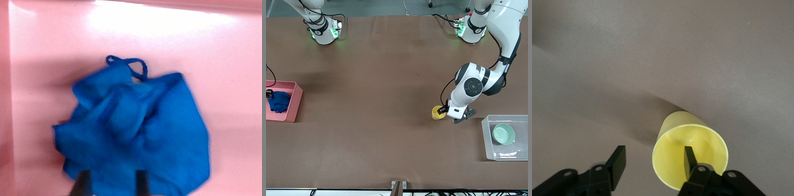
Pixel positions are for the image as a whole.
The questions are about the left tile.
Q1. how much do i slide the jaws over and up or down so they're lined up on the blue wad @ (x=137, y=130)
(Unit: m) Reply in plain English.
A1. For the TCP to aim directly at the blue wad @ (x=137, y=130), the required in-plane correction is 0.020 m right and 0.015 m up.

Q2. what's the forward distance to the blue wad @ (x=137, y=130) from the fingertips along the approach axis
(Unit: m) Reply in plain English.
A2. Counting only the direction the gripper points, the blue wad @ (x=137, y=130) is ahead of the jaw tips by 0.076 m.

